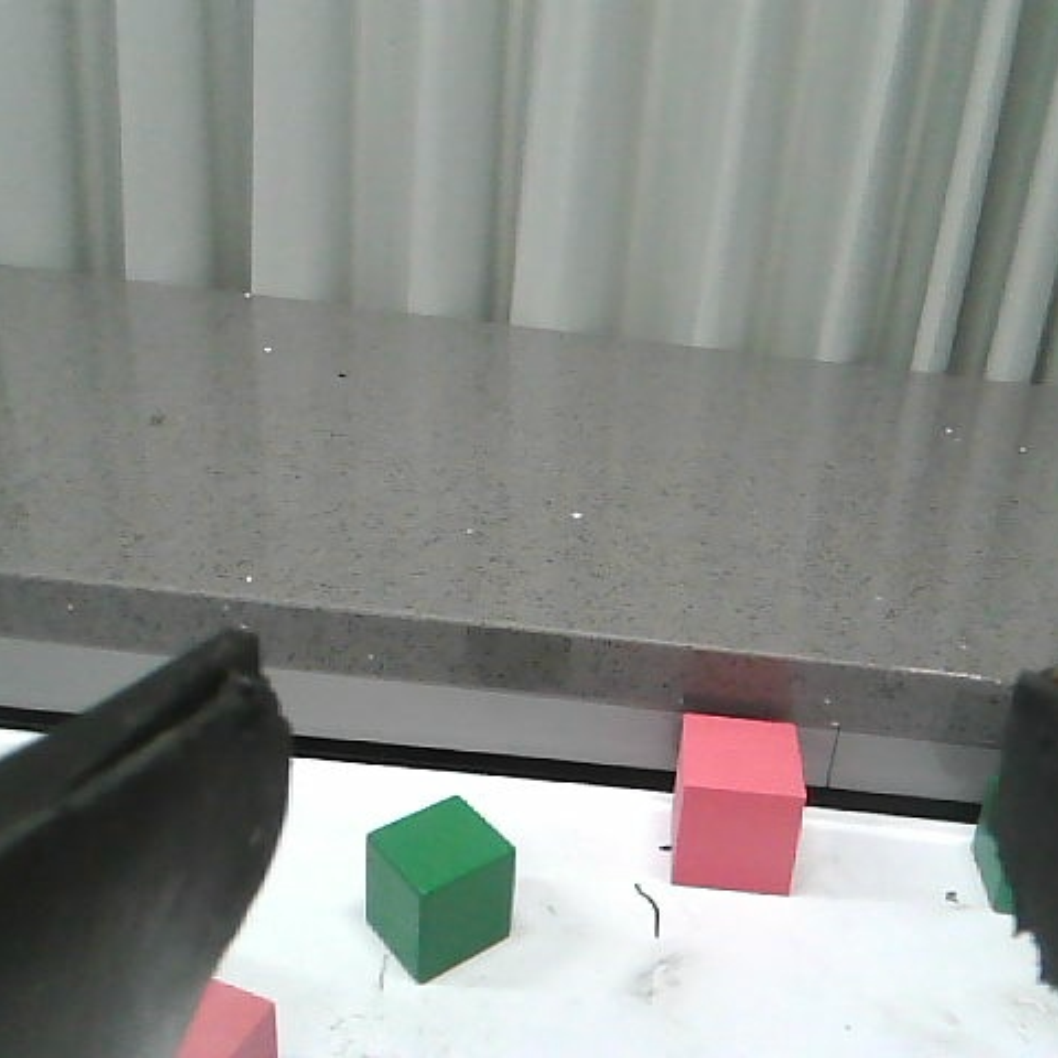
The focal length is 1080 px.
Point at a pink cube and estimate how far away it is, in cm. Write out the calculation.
Pixel: (737, 814)
Opposite edges: (730, 887), (747, 722)
Size in pixels = √((747 - 730)² + (887 - 722)²) = 166 px
Physical size ≈ 7.9 cm
Depth = focal length · physical size / size in pixels = 1080 · 7.9 / 166 = 51.4 cm
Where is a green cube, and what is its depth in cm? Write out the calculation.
Pixel: (437, 865)
Opposite edges: (369, 923), (510, 846)
Size in pixels = √((510 - 369)² + (923 - 846)²) = 161 px
Physical size ≈ 7.4 cm
Depth = focal length · physical size / size in pixels = 1080 · 7.4 / 161 = 49.6 cm
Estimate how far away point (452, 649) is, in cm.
57.2
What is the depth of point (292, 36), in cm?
104.7
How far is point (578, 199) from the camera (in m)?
1.10
